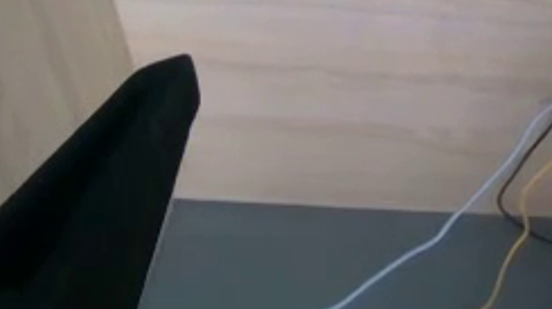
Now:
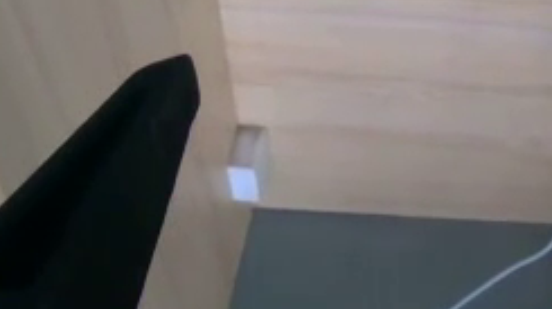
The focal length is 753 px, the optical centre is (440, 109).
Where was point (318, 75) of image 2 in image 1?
[219, 63]
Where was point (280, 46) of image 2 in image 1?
[176, 34]
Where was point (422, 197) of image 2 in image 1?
[338, 187]
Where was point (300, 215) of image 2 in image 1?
[220, 205]
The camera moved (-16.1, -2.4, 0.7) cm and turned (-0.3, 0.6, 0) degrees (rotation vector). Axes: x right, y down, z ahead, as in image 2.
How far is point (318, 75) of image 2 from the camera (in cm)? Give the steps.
In image 1: (219, 63)
Lens distortion: small
Without the rotation = (219, 63) rotated by (0.3, -0.6, 0) degrees = (210, 59)
Parallax in x = 210 − 318 = -108 px
Pixels from centre = 210 − 440 = -230 px
Depth = (focal length × move right − pixels from centre × move ahead) / parallax = (753 × (-16.1) − (-230) × 0.7) / (-108) = (-12123.3 − (-161)) / (-108) = -11962.3 / (-108) = 110.8 cm
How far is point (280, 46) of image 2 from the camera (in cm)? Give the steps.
In image 1: (176, 34)
Lens distortion: small
Without the rotation = (176, 34) rotated by (0.3, -0.6, 0) degrees = (167, 30)
Parallax in x = 167 − 280 = -113 px
Pixels from centre = 167 − 440 = -273 px
Depth = (focal length × move right − pixels from centre × move ahead) / parallax = (753 × (-16.1) − (-273) × 0.7) / (-113) = (-12123.3 − (-191.1)) / (-113) = -11932.2 / (-113) = 105.6 cm
